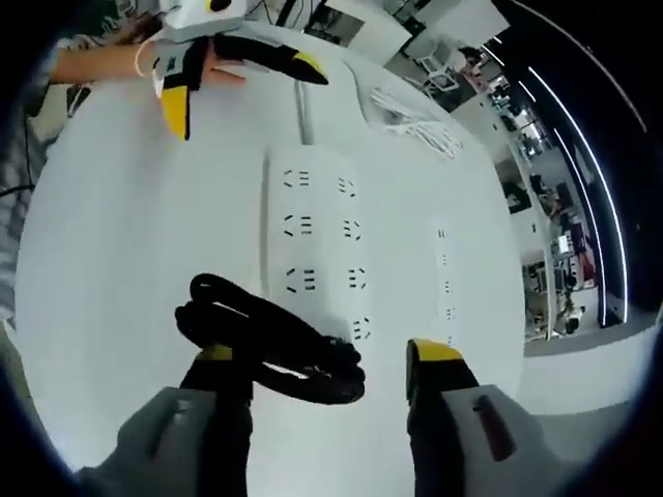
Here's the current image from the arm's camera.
### What margin of depth does the spot at (499, 157) have over the spot at (318, 242)?
A) 80.8 cm B) 41.8 cm C) 301.5 cm D) 156.0 cm
D) 156.0 cm

### What margin of depth does the spot at (500, 169) have over the spot at (332, 152)?
A) 32.1 cm B) 55.6 cm C) 96.1 cm D) 166.3 cm
D) 166.3 cm

### What's the depth to the spot at (252, 233)?
A) 19.6 cm B) 49.3 cm C) 12.4 cm D) 31.1 cm
A) 19.6 cm

